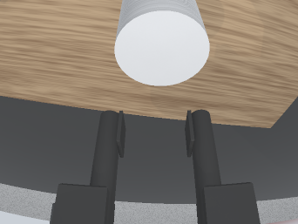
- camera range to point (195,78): 25 cm
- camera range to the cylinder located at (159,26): 12 cm
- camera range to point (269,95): 28 cm
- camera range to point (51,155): 39 cm
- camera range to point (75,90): 27 cm
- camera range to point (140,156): 39 cm
